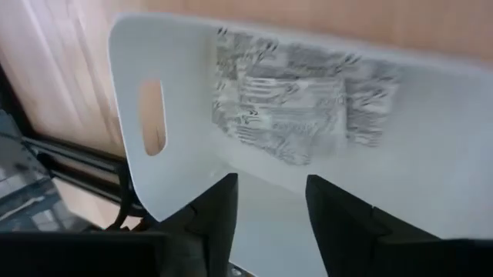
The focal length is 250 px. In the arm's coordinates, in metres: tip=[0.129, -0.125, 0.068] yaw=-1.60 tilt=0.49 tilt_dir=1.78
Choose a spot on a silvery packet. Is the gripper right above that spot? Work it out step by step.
Silvery packet: at (289, 101)
Spot straight below the gripper: (315, 123)
Offset right in the picture ≈ -0.020 m
Offset up in the picture ≈ 0.013 m
Picture right, in the arm's axes = (cos(yaw), sin(yaw)) = (cos(-1.60), sin(-1.60)) = (-0.029, -1.000)
Picture up, in the arm's axes = (-sin(yaw), cos(yaw)) = (1.000, -0.029)
Move = offset right × picture right + offset up × picture up = -0.020 × (-0.029, -1.000) + 0.013 × (1.000, -0.029) = (0.014, 0.020) m
Target = tip + move = (0.129, -0.125) + (0.014, 0.020) = (0.143, -0.105) m
Length of the move = √(0.014² + 0.020²) = 0.024 m
Lined up (within 0.02 m)? 0.024 ≥ 0.02, so no
